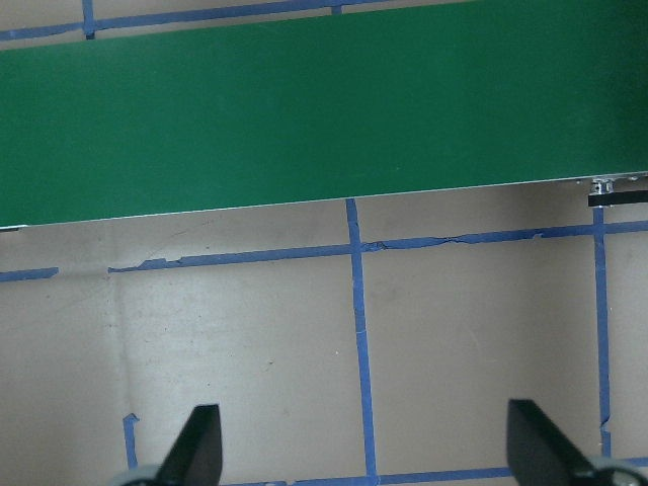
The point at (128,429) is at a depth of 498 mm.
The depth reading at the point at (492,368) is 481 mm.
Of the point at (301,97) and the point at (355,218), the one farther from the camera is the point at (355,218).
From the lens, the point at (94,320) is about 490 mm away.
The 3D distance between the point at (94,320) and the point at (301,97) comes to 316 mm.
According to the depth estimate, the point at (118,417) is 497 mm from the camera.
